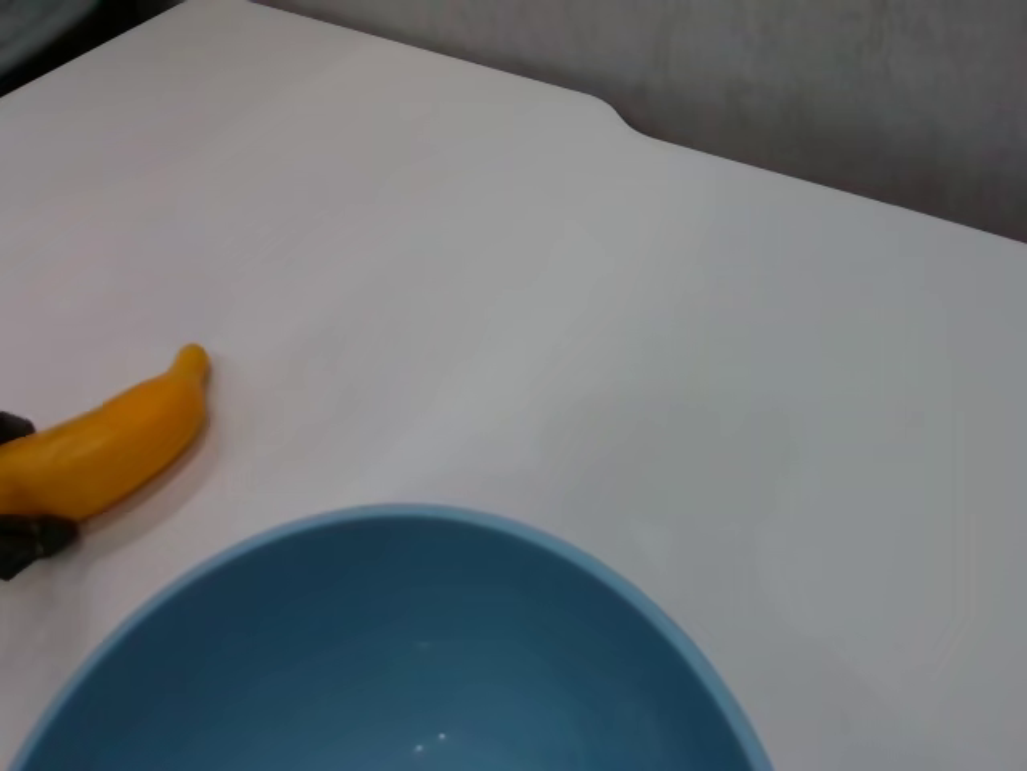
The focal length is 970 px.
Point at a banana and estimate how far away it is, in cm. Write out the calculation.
Position in the image: (121, 444)
Edge pixels: (92, 411), (136, 493)
Size in pixels = √((136 − 92)² + (493 − 411)²) = 93 px
Actual size ≈ 3.7 cm
Depth = focal length × actual size / size in pixels = 970 × 3.7 / 93 = 38.6 cm
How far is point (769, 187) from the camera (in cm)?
52.0
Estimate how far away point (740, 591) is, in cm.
34.2
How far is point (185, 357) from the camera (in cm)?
44.6
